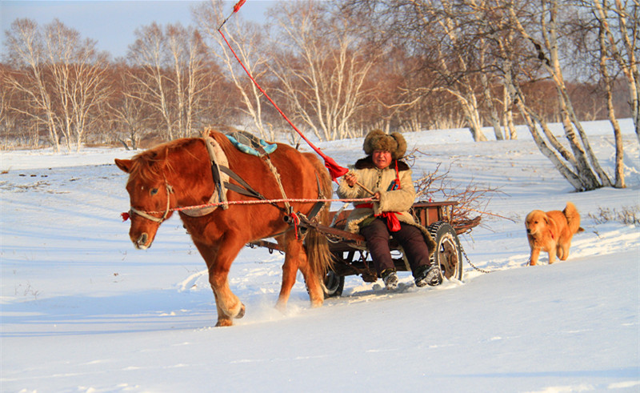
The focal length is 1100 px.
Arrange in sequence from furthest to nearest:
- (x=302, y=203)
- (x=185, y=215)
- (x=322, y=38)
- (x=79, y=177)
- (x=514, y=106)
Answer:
(x=322, y=38) → (x=79, y=177) → (x=514, y=106) → (x=302, y=203) → (x=185, y=215)

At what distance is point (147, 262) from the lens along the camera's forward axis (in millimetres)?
20469

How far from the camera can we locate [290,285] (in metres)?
10.8

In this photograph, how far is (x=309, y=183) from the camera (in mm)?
11156

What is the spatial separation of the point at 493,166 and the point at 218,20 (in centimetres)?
2472

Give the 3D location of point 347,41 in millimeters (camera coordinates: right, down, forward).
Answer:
(1766, -9929, 70125)

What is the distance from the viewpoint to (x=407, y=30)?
97.2ft

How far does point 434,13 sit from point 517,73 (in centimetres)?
297

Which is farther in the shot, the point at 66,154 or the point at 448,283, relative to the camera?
the point at 66,154

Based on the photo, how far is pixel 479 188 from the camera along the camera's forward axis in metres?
33.2

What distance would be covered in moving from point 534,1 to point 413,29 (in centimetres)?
349

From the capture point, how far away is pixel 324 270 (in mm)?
11344

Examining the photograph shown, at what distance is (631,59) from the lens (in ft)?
84.9

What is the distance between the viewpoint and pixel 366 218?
10.7 meters

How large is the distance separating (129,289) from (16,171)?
102 ft

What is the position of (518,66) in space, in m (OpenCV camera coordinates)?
(5.19, -3.39, 28.64)

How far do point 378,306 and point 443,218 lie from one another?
3.90 meters

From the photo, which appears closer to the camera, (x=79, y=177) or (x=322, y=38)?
(x=79, y=177)

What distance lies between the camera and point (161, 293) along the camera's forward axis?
48.2ft

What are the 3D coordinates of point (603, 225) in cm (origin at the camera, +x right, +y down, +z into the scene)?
(503, 51, 1942)

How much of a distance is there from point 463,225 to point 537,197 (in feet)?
62.2

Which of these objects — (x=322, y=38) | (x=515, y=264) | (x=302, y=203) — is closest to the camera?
(x=302, y=203)

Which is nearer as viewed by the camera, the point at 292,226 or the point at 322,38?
the point at 292,226
